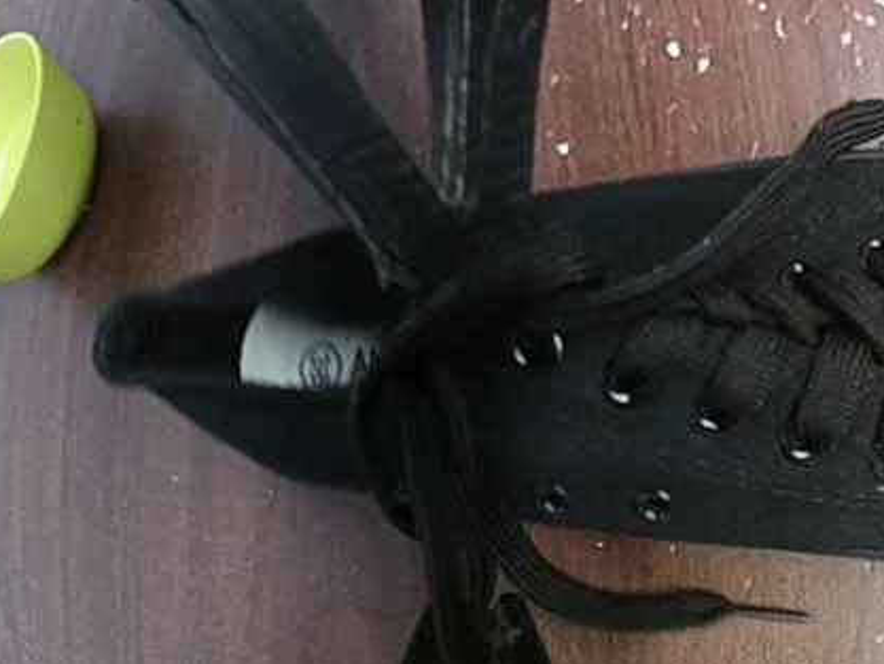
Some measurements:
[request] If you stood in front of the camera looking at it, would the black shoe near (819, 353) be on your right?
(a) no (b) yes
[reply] (a)
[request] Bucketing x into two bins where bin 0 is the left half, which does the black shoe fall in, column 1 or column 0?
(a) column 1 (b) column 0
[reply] (a)
